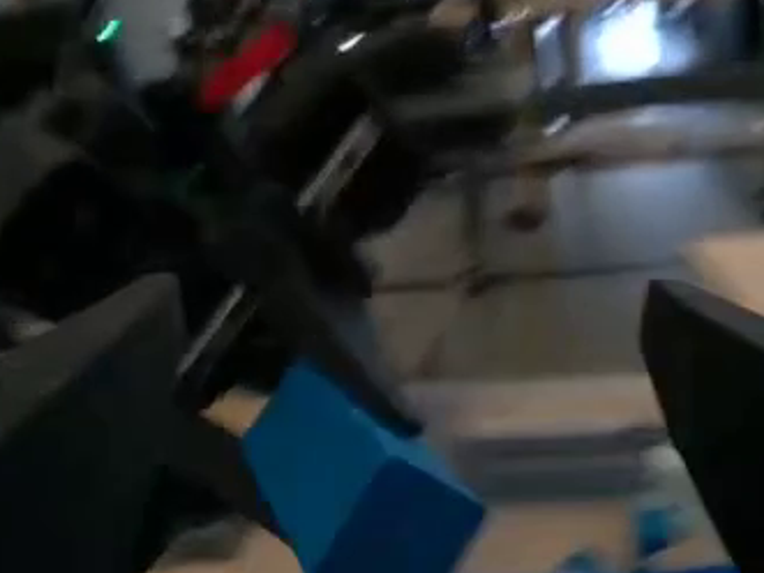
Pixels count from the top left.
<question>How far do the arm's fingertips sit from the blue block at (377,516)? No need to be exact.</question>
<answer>68 mm</answer>
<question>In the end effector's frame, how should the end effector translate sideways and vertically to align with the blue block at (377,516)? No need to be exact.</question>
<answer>left: 4 mm / down: 64 mm</answer>
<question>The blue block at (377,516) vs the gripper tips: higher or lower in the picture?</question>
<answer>lower</answer>
